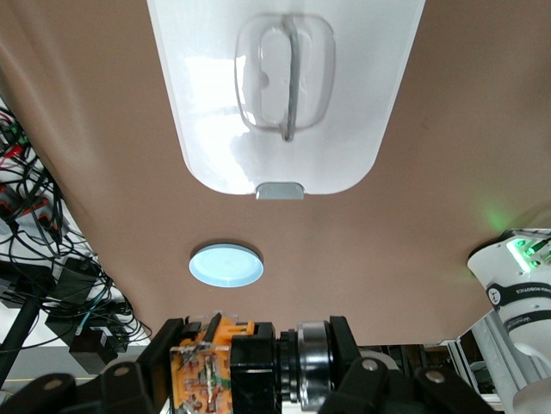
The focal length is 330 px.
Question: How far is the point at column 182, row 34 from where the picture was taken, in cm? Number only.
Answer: 29

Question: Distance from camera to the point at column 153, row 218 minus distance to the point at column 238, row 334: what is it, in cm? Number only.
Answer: 58

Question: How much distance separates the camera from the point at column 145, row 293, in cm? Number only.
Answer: 96

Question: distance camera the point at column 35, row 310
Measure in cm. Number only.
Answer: 88

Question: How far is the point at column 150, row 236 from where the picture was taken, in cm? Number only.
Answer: 76

